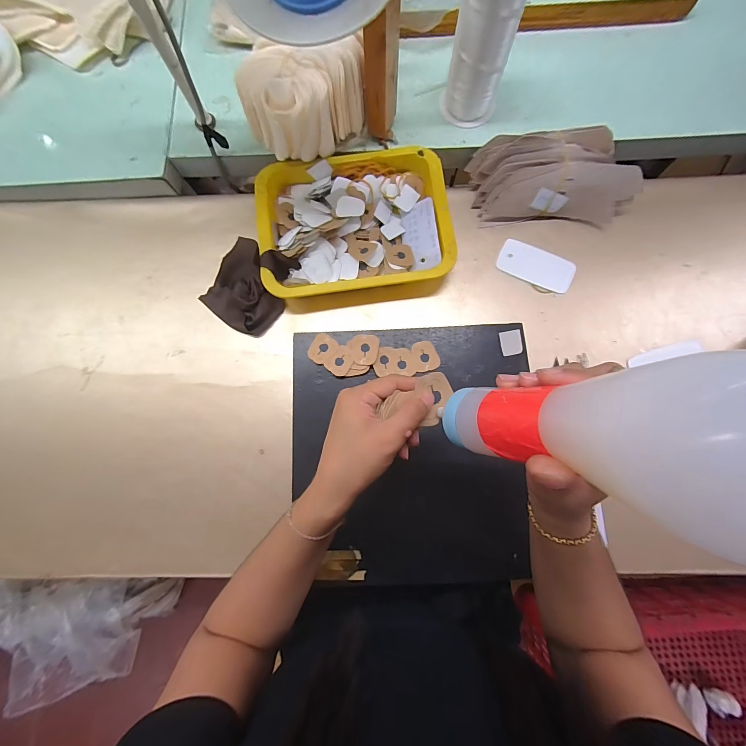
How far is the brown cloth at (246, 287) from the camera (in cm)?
44.4
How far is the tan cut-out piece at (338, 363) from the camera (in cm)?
42.0
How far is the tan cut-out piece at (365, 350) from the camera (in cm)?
41.9
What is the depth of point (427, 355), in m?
0.420
